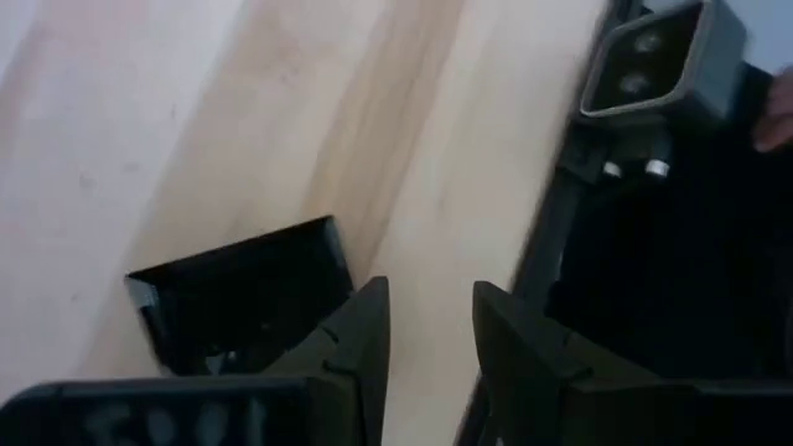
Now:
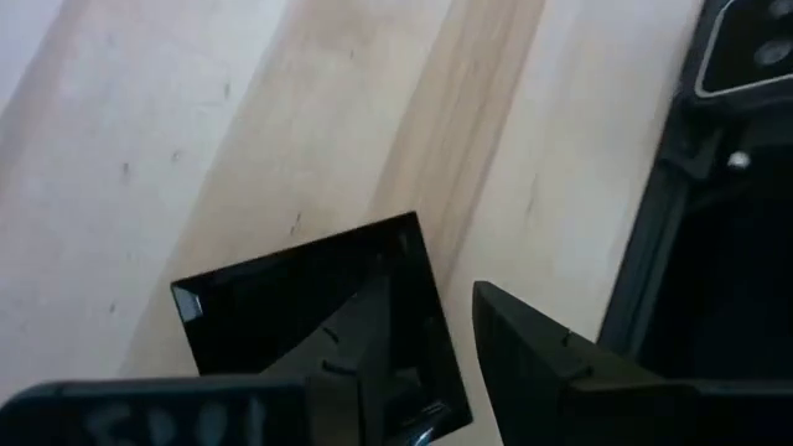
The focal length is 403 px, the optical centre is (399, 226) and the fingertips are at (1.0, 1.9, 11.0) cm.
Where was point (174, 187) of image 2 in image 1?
[128, 195]
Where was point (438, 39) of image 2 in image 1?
[360, 66]
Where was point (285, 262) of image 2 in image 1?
[228, 256]
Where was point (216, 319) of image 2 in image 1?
[170, 306]
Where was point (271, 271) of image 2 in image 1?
[216, 265]
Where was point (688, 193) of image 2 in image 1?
[581, 194]
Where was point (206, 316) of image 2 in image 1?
[161, 303]
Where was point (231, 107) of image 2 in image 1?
[177, 126]
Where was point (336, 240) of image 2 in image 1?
[269, 238]
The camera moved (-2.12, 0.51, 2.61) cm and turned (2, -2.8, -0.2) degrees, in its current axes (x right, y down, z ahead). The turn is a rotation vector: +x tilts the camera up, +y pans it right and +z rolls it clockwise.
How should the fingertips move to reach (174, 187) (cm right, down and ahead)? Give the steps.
In image 1: (128, 195)
Lens distortion: small
Corrected for the turn = (128, 195) rotated by (-2, 2.8, 0.2) degrees = (156, 209)
Parallax in y = 209 - 187 = 22 px
Pixels from centre = 209 - 226 = -17 px
Depth = (focal length · move down - pixels from centre · move ahead) / parallax = (403 · 0.51 - (-17) · 2.61) / 22 = (205.53 - (-44.37)) / 22 = 249.9 / 22 = 11.4 cm
Right of the camera = (x - centre x) · depth / focal length = (174 - 399) · 11.4 / 403 = -6.4 cm
Down from the camera = (y - centre y) · depth / focal length = (187 - 226) · 11.4 / 403 = -1.1 cm
Offset = (right, down, depth) - fingertips = (-6.4, -1.1, 11.4) - (1.0, 1.9, 11.0) = (-7.4, -3.0, 0.4) cm
Between the fingers? no
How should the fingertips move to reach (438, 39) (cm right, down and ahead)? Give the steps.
In image 1: (360, 66)
Lens distortion: small
Corrected for the turn = (360, 66) rotated by (-2, 2.8, 0.2) degrees = (381, 82)
Parallax in x = 381 - 438 = -57 px
Pixels from centre = 381 - 399 = -18 px
Depth = (focal length · move right - pixels from centre · move ahead) / parallax = (403 · (-2.12) - (-18) · 2.61) / (-57) = (-854.36 - (-46.98)) / (-57) = -807.38 / (-57) = 14.2 cm
Right of the camera = (x - centre x) · depth / focal length = (438 - 399) · 14.2 / 403 = 1.4 cm
Down from the camera = (y - centre y) · depth / focal length = (39 - 226) · 14.2 / 403 = -6.6 cm
Offset = (right, down, depth) - fingertips = (1.4, -6.6, 14.2) - (1.0, 1.9, 11.0) = (0.4, -8.5, 3.2) cm
Between the fingers? no
